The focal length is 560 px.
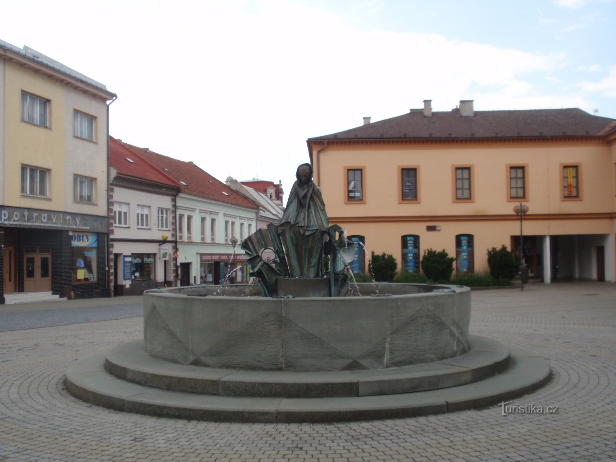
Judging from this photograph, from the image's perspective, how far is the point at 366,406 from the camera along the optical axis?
230 inches

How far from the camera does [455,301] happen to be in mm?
7723

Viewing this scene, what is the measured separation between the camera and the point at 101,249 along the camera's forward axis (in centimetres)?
3117

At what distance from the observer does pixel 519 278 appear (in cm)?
3397

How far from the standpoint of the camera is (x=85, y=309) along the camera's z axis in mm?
22172

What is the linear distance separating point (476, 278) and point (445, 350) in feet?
75.8

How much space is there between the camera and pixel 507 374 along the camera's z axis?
7371 millimetres

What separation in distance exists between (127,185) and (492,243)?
72.0 ft

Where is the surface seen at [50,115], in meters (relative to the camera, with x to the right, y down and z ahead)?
(-12.79, -5.73, 27.80)

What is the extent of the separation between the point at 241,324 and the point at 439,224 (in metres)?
27.6

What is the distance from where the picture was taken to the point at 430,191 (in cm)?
3328

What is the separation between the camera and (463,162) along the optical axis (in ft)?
109

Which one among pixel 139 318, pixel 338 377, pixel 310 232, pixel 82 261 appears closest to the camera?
pixel 338 377

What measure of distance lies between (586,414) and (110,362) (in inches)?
235

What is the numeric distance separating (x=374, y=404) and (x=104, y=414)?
3.01 meters

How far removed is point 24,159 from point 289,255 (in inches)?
822

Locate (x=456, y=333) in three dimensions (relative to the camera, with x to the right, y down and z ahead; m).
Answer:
(2.06, 1.42, 7.73)

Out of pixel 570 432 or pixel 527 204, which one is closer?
pixel 570 432

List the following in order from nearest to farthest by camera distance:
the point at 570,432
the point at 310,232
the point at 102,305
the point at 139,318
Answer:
the point at 570,432 < the point at 310,232 < the point at 139,318 < the point at 102,305

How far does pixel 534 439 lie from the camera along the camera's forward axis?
523 cm

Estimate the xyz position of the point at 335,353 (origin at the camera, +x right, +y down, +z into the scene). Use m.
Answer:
(0.33, 1.48, 6.79)

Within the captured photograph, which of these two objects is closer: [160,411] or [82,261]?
[160,411]

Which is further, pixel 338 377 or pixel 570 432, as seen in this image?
pixel 338 377
